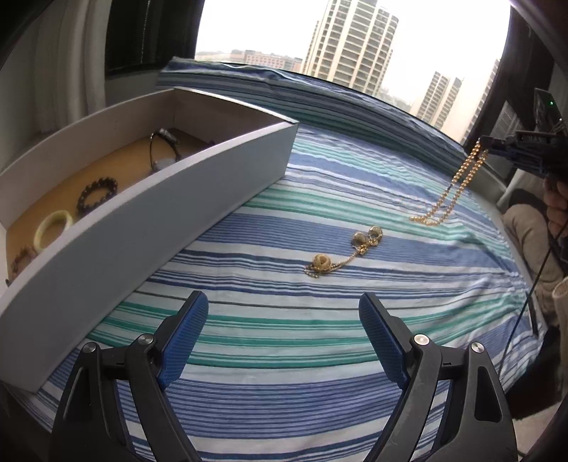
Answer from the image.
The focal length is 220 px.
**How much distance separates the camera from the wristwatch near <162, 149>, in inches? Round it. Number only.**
13

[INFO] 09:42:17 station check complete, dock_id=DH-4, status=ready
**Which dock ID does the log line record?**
The log line records the dock ID DH-4.

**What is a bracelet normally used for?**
It is worn around the wrist as decoration.

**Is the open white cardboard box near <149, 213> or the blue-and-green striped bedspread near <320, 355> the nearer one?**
open white cardboard box

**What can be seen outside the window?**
Tall buildings stand under a pale, bright sky.

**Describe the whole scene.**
A robot gripper's two dark fingers point over a striped cloth with gold-coloured jewellery lying on it. An open white box holding several round bands and other accessories sits on the left, while a second device on the right dangles a gold-coloured strand near a person's hand. Tall buildings show through the window behind.

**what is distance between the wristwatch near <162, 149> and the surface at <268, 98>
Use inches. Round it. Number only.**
14

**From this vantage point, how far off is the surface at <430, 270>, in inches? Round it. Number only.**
11

